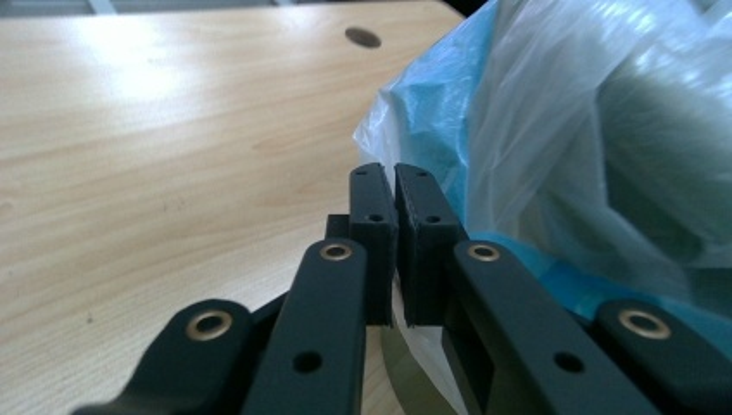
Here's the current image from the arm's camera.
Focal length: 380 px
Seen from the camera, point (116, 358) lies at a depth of 18.5 centimetres.
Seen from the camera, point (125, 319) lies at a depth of 19.8 centimetres.
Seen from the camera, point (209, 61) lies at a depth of 35.6 centimetres.
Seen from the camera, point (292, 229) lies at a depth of 26.4 centimetres.
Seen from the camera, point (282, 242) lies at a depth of 25.5 centimetres.
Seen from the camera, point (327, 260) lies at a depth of 7.4 centimetres.
